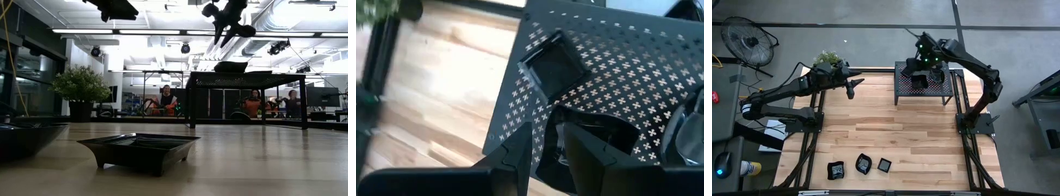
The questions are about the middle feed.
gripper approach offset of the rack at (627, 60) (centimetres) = 10.6
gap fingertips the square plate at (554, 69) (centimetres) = 11.1
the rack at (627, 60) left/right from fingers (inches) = right by 3.8
